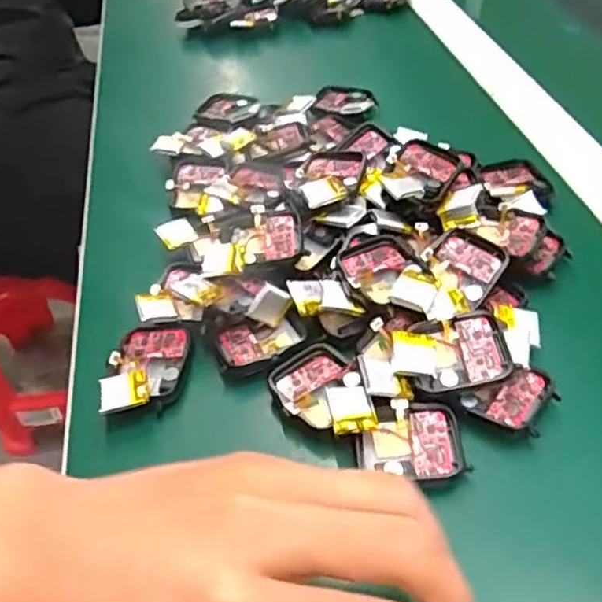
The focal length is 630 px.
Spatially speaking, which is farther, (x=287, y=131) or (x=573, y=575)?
(x=287, y=131)

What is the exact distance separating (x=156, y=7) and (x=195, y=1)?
0.304ft

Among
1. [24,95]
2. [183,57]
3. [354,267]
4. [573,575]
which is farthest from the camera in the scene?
[24,95]

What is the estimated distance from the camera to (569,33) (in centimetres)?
114.6

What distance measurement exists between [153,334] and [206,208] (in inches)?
4.07

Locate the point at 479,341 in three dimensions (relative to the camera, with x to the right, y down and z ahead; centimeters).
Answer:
(7.9, 1.8, 27.8)

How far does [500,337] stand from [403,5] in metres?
0.439

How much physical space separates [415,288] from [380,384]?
1.95 inches

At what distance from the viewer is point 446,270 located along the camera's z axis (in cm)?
31.6

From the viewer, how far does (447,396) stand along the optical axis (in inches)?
10.52

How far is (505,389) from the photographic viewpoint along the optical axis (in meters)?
0.272

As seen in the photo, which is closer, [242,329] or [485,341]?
[485,341]

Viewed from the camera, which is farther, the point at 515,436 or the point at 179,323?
the point at 179,323

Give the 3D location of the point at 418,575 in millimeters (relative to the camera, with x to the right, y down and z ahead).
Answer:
(32, 75, 170)

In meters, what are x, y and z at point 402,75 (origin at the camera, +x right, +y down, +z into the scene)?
(0.091, -0.202, 0.570)

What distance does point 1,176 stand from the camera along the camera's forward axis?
78.0cm

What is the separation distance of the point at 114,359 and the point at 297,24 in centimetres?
41.7

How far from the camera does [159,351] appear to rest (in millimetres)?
311

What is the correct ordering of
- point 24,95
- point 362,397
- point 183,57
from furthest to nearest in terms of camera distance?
point 24,95, point 183,57, point 362,397

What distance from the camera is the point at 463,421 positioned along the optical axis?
266 millimetres

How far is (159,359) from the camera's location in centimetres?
30.9

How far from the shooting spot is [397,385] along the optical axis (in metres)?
0.268

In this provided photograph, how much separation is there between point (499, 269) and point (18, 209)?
68.4cm
